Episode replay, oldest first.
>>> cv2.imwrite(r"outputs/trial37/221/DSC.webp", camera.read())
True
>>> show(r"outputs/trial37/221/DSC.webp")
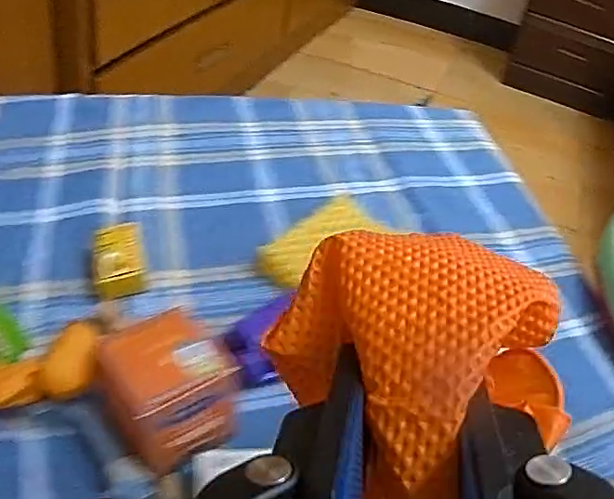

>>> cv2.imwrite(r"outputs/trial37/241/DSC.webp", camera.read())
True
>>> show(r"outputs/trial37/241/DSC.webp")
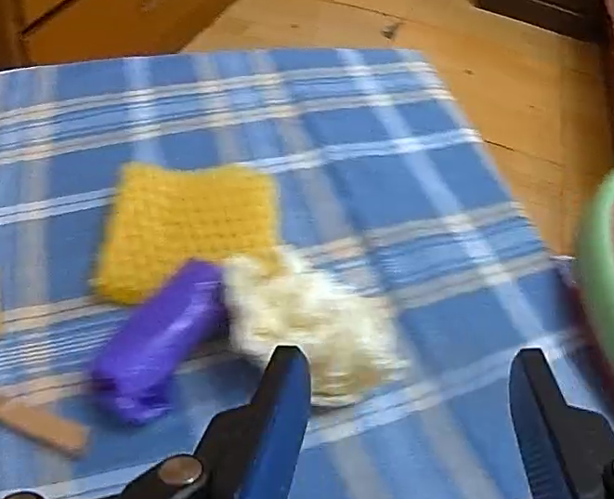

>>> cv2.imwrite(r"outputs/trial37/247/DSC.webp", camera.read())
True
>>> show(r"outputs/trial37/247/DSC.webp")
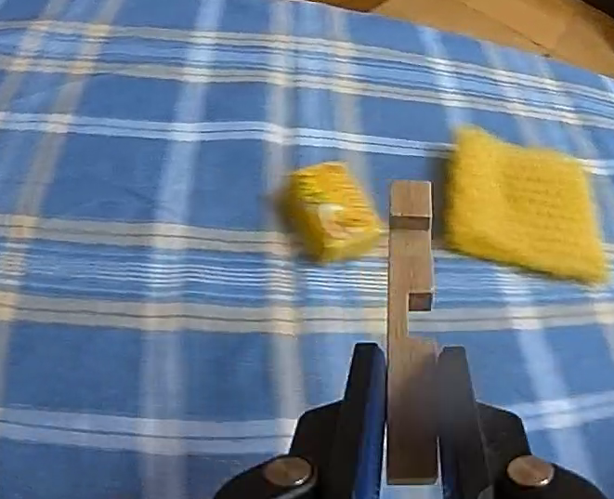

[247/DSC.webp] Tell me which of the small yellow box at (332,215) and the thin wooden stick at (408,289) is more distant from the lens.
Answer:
small yellow box
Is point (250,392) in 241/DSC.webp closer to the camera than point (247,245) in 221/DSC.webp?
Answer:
Yes
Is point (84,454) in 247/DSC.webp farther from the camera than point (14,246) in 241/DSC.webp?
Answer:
No
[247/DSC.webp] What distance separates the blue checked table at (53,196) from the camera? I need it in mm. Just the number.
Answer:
235
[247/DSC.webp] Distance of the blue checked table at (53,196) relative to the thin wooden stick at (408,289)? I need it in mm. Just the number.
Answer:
174
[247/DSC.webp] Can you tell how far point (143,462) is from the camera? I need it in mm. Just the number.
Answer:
176
